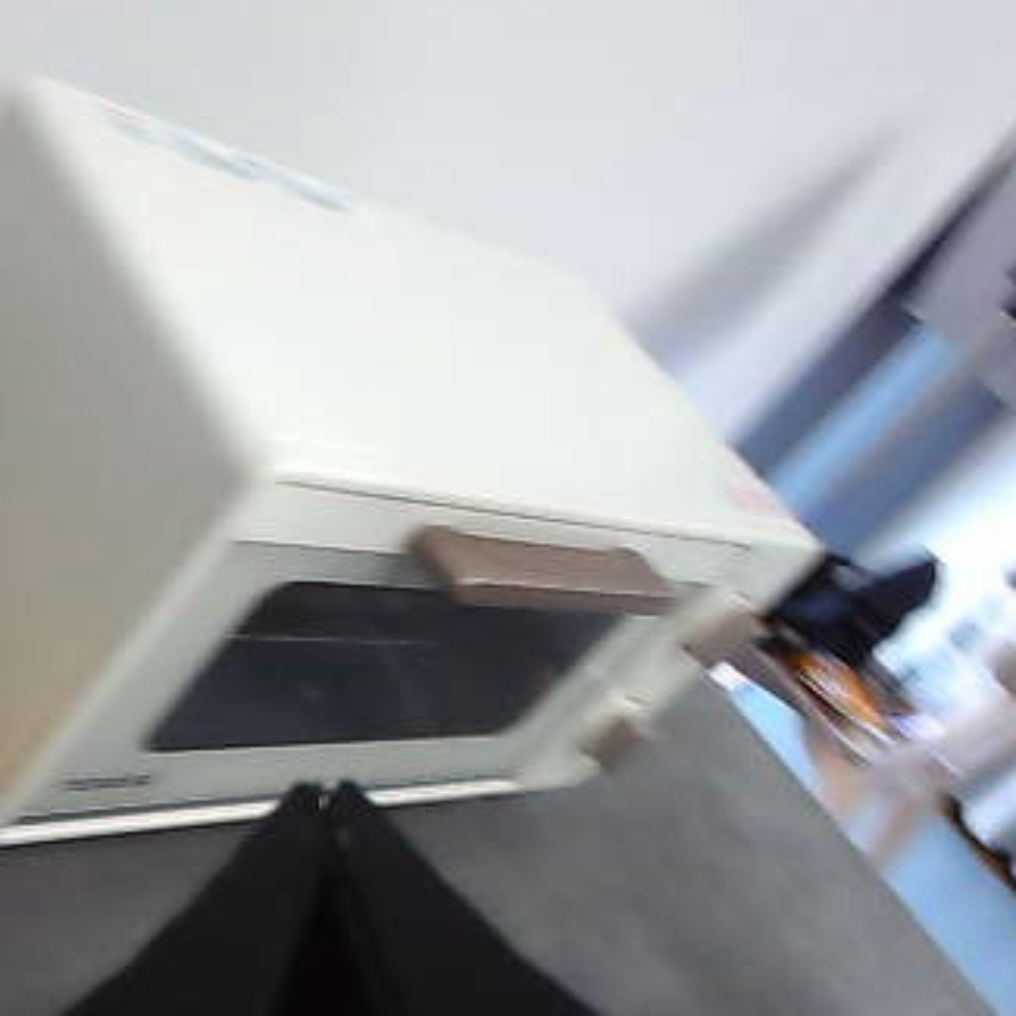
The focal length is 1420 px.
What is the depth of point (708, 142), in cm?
114.5
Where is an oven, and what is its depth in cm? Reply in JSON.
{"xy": [242, 511], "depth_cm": 40.8}
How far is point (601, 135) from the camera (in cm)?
107.1
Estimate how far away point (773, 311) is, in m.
1.418
